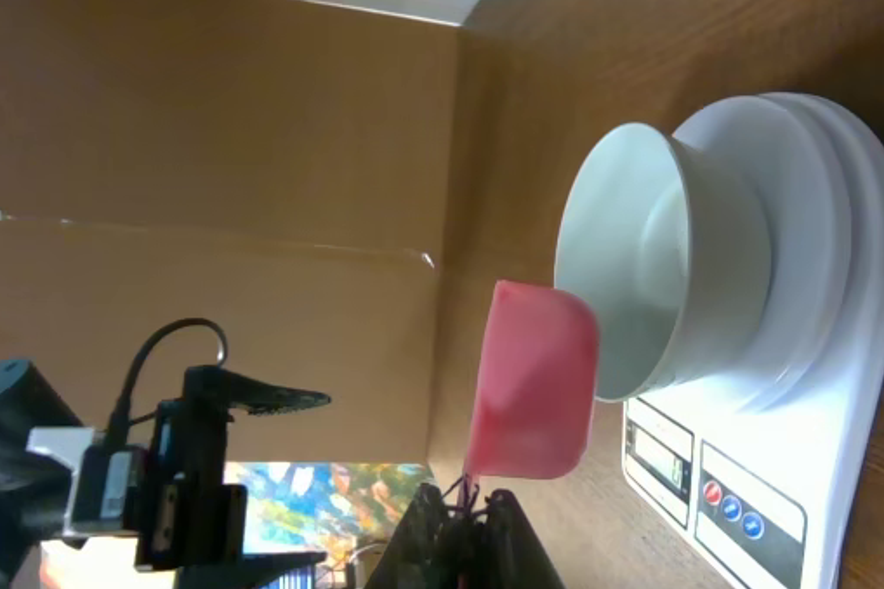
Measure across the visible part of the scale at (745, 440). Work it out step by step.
Real size ≈ 21.6 cm
Opposite edges: (723, 575), (810, 96)
Apparent size = √((810 - 723)² + (575 - 96)²) = 487 px
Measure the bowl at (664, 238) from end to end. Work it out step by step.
Real size ≈ 11.2 cm
Opposite edges: (621, 125), (697, 378)
Apparent size = √((697 - 621)² + (378 - 125)²) = 264 px
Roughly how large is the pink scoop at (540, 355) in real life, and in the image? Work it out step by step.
Real size ≈ 3.6 cm
Opposite edges: (522, 476), (551, 289)
Apparent size = √((551 - 522)² + (476 - 289)²) = 189 px
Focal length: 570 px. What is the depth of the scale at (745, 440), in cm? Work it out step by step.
Depth = focal length × real size / apparent size = 570 × 21.6 / 487 = 25.3 cm
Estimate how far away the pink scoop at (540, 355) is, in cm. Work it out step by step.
Depth = focal length × real size / apparent size = 570 × 3.6 / 189 = 10.9 cm
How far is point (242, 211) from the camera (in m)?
0.964
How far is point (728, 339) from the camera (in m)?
0.216
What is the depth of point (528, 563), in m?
0.067
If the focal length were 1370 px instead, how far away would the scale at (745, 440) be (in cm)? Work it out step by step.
Depth = focal length × real size / apparent size = 1370 × 21.6 / 487 = 60.8 cm
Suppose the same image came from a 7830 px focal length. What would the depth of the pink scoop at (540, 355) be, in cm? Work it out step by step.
Depth = focal length × real size / apparent size = 7830 × 3.6 / 189 = 149.1 cm
